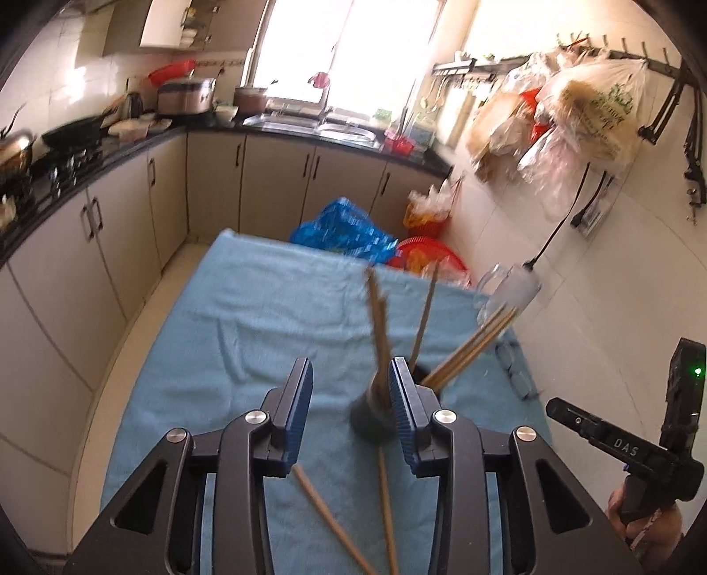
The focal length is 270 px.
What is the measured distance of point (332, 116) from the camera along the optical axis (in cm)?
148.3

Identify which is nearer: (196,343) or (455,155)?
(196,343)

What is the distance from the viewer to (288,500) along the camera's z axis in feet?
0.76

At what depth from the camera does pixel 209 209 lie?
1.39 metres

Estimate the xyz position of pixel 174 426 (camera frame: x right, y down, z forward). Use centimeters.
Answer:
(-21.3, 15.8, 24.7)

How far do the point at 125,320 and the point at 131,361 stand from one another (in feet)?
0.63

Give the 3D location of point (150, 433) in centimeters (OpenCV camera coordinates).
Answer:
(-24.0, 16.5, 22.6)

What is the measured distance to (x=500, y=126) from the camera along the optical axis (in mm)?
701

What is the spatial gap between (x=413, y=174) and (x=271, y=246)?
1.03 m

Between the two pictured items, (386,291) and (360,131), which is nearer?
(386,291)

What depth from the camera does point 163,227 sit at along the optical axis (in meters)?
1.14

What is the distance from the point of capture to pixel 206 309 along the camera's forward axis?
38.5cm

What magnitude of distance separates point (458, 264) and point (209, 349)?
881 millimetres

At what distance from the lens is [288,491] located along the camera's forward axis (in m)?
0.24

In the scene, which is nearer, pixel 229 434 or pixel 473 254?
pixel 229 434

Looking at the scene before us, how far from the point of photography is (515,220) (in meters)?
0.77

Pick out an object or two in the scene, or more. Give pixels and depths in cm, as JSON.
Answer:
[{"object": "cup", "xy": [371, 420], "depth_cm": 28.0}]

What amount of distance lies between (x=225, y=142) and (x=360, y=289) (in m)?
1.18
